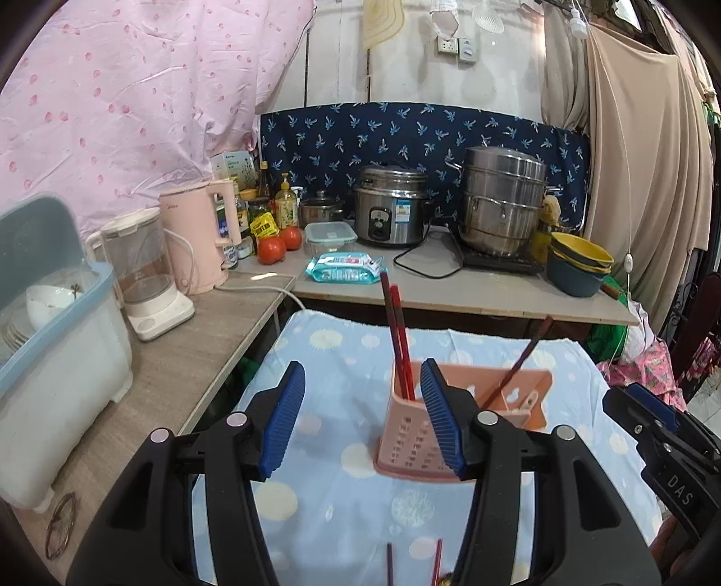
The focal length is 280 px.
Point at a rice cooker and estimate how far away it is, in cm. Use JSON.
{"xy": [389, 208], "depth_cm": 82.8}
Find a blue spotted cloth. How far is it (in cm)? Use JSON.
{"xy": [342, 509], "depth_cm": 24.3}
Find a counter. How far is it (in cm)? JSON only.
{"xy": [450, 288], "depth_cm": 68.4}
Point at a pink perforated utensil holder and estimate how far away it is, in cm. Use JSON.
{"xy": [411, 439], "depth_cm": 24.9}
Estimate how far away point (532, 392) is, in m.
0.27
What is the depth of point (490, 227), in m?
0.74
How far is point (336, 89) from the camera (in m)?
0.98
